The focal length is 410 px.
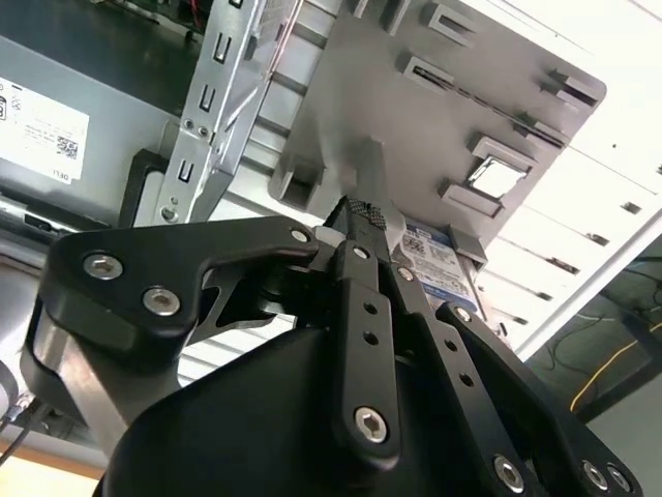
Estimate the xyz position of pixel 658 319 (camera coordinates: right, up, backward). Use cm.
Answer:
(118.5, -26.1, -145.8)

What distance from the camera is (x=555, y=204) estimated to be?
0.384 metres

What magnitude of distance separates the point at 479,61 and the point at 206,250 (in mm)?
302

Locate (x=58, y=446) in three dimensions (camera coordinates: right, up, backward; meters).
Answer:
(-0.632, -0.467, -0.947)

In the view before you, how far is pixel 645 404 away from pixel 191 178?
6.579 ft

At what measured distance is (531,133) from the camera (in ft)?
1.050

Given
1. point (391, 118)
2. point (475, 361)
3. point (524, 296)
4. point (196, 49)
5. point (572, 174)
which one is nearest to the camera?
point (475, 361)

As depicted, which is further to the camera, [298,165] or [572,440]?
[298,165]

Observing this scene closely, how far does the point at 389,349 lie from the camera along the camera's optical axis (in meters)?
0.083

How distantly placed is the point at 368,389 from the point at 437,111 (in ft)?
1.017

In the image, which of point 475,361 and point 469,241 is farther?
point 469,241

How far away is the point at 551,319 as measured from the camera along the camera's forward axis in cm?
46.1

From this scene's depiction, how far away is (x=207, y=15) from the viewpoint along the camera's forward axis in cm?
29.8

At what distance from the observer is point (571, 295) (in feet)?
1.450

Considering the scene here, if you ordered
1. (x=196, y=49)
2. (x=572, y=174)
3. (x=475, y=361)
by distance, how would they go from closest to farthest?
1. (x=475, y=361)
2. (x=196, y=49)
3. (x=572, y=174)

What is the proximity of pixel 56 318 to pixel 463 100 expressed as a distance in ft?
1.086

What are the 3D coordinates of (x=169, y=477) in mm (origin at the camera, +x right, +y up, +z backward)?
(-20, -29, -51)

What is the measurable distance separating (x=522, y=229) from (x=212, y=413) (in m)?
0.399

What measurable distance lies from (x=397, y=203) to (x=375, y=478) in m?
0.333

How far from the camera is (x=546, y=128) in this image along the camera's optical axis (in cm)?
31.7

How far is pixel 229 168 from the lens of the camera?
36.8 centimetres

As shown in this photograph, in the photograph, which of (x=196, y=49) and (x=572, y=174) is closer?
(x=196, y=49)

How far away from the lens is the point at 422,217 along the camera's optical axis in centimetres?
38.8
